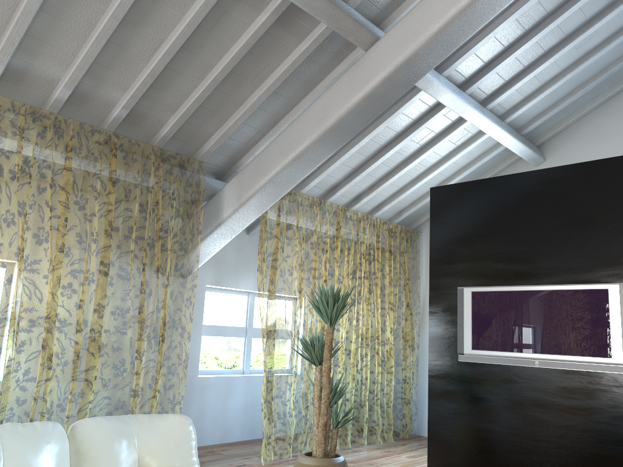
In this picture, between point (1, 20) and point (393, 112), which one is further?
point (393, 112)

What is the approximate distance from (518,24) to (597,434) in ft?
10.7

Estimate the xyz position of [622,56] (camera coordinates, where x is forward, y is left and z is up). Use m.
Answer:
(5.31, -3.06, 1.75)

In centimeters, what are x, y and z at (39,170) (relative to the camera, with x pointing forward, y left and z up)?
(903, 455, 105)

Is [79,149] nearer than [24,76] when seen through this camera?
No

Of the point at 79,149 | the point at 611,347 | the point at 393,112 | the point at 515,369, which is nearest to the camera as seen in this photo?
the point at 611,347

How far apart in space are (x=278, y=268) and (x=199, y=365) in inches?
234

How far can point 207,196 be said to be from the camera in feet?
16.1

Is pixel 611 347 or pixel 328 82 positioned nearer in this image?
pixel 611 347

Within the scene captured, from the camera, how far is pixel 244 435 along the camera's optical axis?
19.1 ft

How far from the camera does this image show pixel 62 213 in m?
13.1

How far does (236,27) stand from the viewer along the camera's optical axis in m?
3.74

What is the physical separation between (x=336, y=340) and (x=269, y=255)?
266cm

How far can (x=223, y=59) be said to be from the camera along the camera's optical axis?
3.92 meters

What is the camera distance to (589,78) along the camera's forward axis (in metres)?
5.49

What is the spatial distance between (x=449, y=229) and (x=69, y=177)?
37.0ft

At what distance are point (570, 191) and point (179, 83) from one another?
10.4ft

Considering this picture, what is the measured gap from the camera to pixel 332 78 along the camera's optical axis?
435 cm

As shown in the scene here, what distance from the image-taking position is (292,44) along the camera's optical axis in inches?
158

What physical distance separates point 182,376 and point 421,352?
449 cm

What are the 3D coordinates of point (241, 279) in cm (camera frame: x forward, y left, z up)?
(597, 77, -51)

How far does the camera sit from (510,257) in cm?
455

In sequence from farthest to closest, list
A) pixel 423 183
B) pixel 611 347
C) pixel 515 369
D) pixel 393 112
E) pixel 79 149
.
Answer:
pixel 79 149, pixel 423 183, pixel 393 112, pixel 515 369, pixel 611 347
